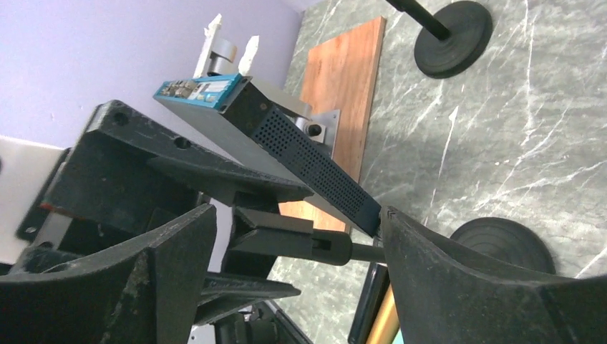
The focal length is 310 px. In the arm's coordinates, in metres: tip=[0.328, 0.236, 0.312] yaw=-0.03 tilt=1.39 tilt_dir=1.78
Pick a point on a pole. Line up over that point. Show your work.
Pole: pixel (315, 247)
Going straight down, the gripper lands at: (528, 256)
Gap right in the picture ≈ -0.019 m
Gap up in the picture ≈ -0.013 m (measured parallel to the ground, though from here the point appears above the landing spot)
Picture right, in the arm's axes = (cos(yaw), sin(yaw)) = (cos(-0.03), sin(-0.03)) = (1.000, -0.030)
Picture up, in the arm's axes = (-sin(yaw), cos(yaw)) = (0.030, 1.000)
Move = gap right · picture right + gap up · picture up = -0.019 · (1.000, -0.030) + (-0.013) · (0.030, 1.000) = (-0.019, -0.012) m
New position = tip + move = (0.328, 0.236) + (-0.019, -0.012) = (0.309, 0.224) m
Distance to move = √((-0.019)² + (-0.012)²) = 0.022 m
Already lined up (within 0.02 m)? 0.022 ≥ 0.02, so no
